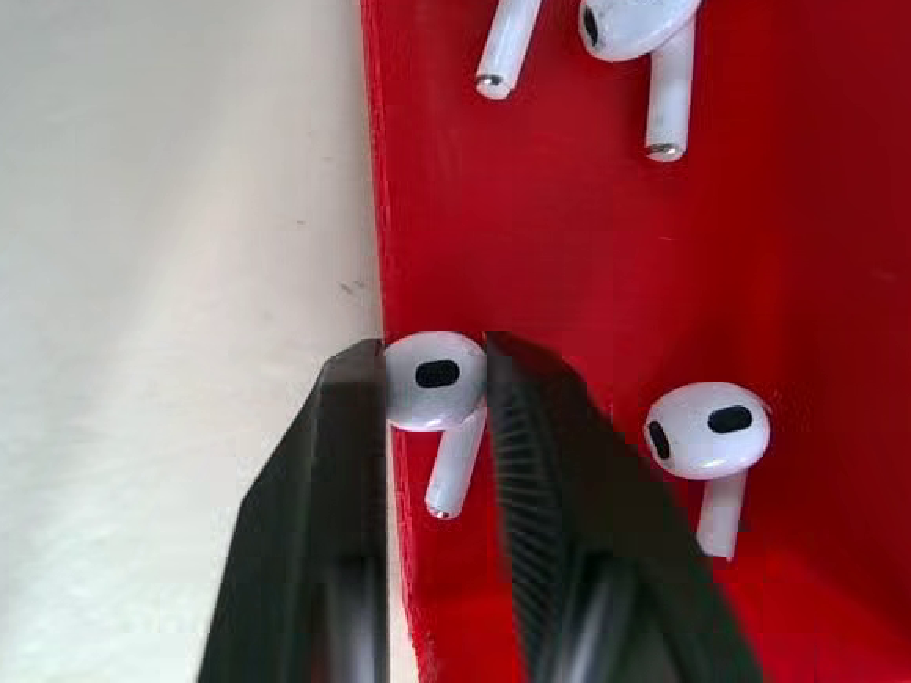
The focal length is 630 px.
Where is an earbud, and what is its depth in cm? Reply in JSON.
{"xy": [640, 8], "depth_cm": 9.9}
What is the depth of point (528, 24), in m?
0.103
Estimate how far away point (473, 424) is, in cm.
10.3
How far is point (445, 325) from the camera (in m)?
0.107
